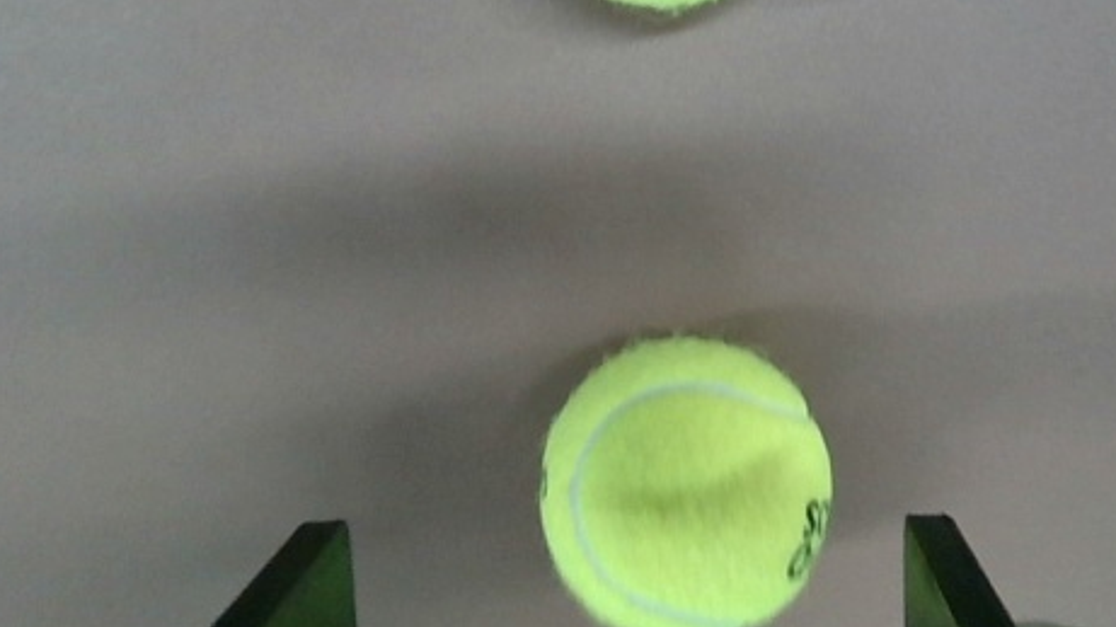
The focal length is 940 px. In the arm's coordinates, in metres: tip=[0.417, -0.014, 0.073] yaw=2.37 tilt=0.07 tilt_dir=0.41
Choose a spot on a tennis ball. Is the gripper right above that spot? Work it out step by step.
Tennis ball: pixel (688, 463)
Where the gripper would land: (640, 459)
Error right in the image ≈ 0.010 m
Error up in the image ≈ -0.002 m
Image right, in the arm's axes = (cos(yaw), sin(yaw)) = (cos(2.37), sin(2.37)) = (-0.717, 0.697)
Image up, in the arm's axes = (-sin(yaw), cos(yaw)) = (-0.697, -0.717)
Move = error right · image right + error up · image up = 0.010 · (-0.717, 0.697) + (-0.002) · (-0.697, -0.717) = (-0.006, 0.008) m
New position = tip + move = (0.417, -0.014) + (-0.006, 0.008) = (0.411, -0.006) m
Distance to move = √((-0.006)² + 0.008²) = 0.010 m
Lined up (within 0.02 m)? 0.010 < 0.02, so yes
